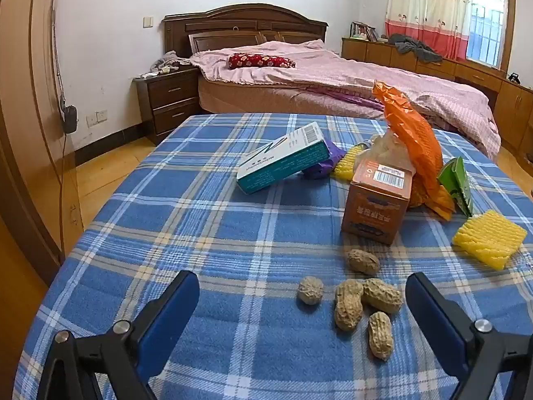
For the orange box seen at column 380, row 190 to come early in a sideways sweep across the picture, which side should the sweep start on, left or right?
Answer:
right
Should the operator aim the camera further right or left to frame the green packet seen at column 453, row 179 in the middle?
Answer:
right
